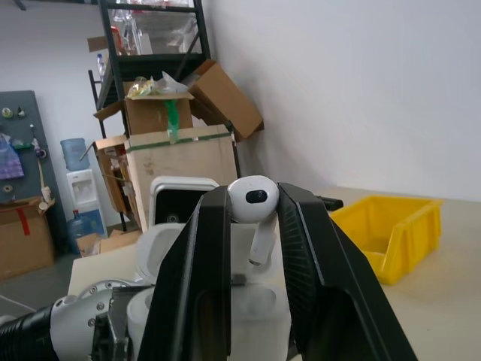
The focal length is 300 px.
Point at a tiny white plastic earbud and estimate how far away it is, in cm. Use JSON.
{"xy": [252, 201], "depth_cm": 9.6}
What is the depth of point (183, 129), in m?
1.166
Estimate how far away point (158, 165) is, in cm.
112.4
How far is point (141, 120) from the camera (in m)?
1.103
